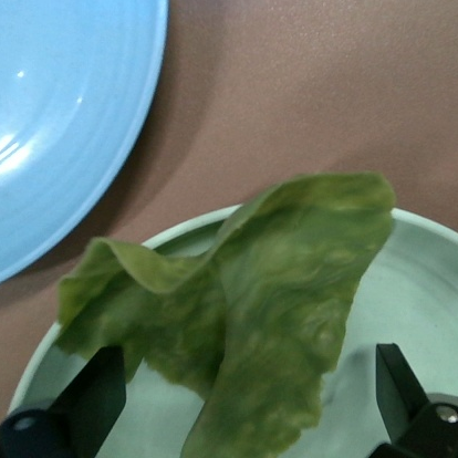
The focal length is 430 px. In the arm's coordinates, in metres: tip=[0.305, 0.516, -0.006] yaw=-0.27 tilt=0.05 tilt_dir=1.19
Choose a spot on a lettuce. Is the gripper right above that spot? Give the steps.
Lettuce: at (243, 303)
Where the gripper would land: (251, 350)
Error right in the image ≈ 0.000 m
Error up in the image ≈ 0.029 m
Image right, in the arm's axes = (cos(yaw), sin(yaw)) = (cos(-0.27), sin(-0.27)) = (0.964, -0.267)
Image up, in the arm's axes = (-sin(yaw), cos(yaw)) = (0.267, 0.964)
Move = error right × image right + error up × image up = 0.000 × (0.964, -0.267) + 0.029 × (0.267, 0.964) = (0.008, 0.028) m
Target = tip + move = (0.305, 0.516) + (0.008, 0.028) = (0.313, 0.544) m
Distance to move = √(0.008² + 0.028²) = 0.029 m
Lined up (within 0.02 m)? 0.029 ≥ 0.02, so no
